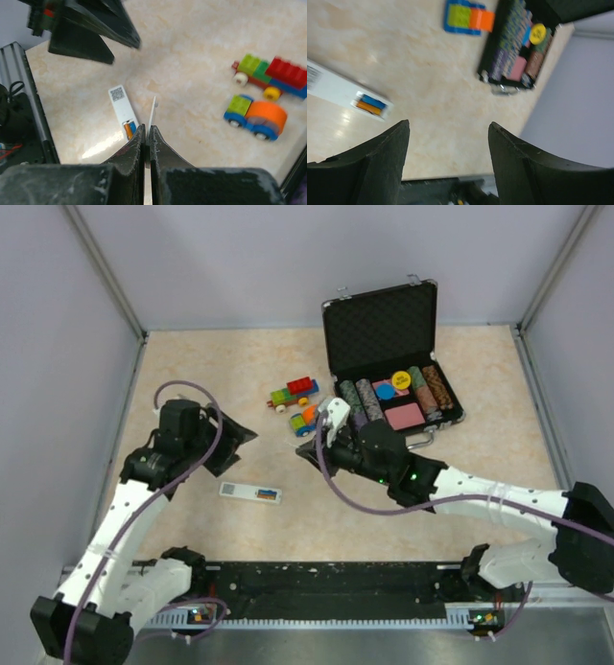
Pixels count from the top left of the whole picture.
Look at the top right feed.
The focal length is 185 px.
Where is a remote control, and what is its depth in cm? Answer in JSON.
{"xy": [327, 83], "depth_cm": 22.4}
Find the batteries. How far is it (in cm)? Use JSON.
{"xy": [369, 104], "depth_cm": 27.3}
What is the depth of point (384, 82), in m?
0.297
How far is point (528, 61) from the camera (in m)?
0.550
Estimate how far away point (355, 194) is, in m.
0.065
